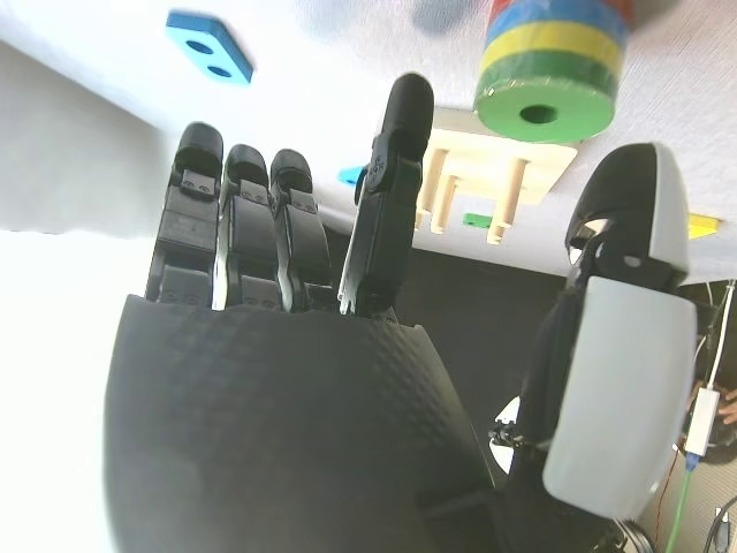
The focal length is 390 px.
Query: For this image, determine the depth of point x=641, y=107. I need it in cm. No need to be exact.
Result: about 17 centimeters
Query: For this image, determine the depth of point x=316, y=133. I need it in cm. No need to be exact.
Result: about 30 centimeters
Query: For this image, determine the depth of point x=291, y=93. I need it in cm. No need to be exact.
Result: about 24 centimeters
Query: For this image, determine the depth of point x=539, y=21. I need it in cm. No need to be exact.
Result: about 11 centimeters
Query: For this image, determine the depth of point x=331, y=88. I need it in cm. No need to be exact.
Result: about 22 centimeters
Query: For this image, determine the depth of point x=443, y=199. I need it in cm. No need to be exact.
Result: about 29 centimeters
Query: Camera-to-point x=589, y=122 range? I need it in cm. No need to be exact.
Result: about 12 centimeters
Query: How far is point x=589, y=122 located from point x=291, y=93? I need it in cm. No need to be exact.
Result: about 19 centimeters
